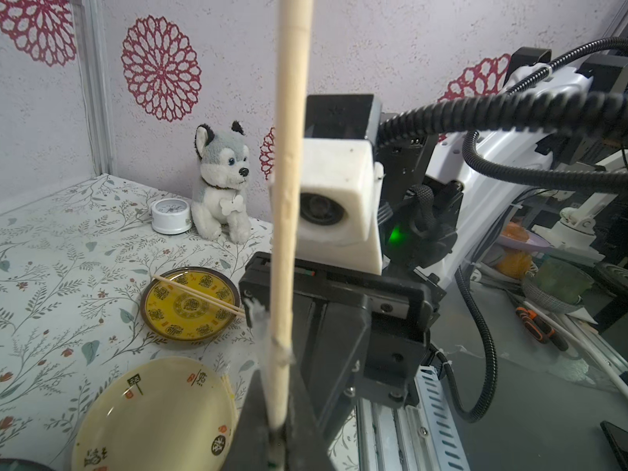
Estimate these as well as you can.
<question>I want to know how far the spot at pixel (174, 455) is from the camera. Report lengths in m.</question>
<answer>0.257 m</answer>
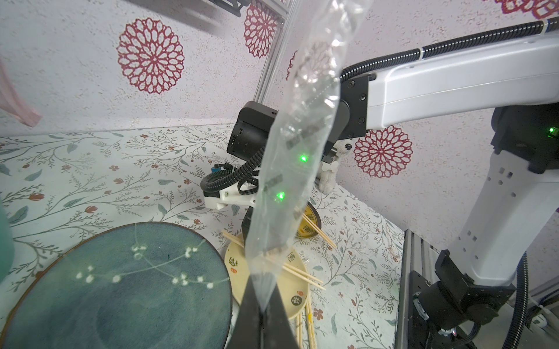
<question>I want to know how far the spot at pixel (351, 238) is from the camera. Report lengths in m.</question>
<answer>0.503 m</answer>
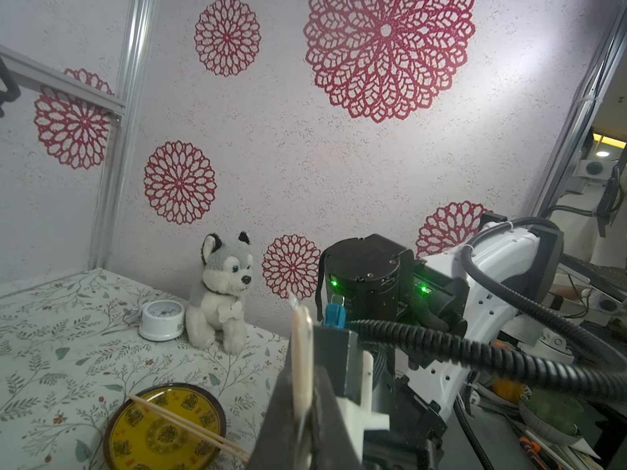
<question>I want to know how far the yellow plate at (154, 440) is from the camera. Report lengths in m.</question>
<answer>0.336 m</answer>
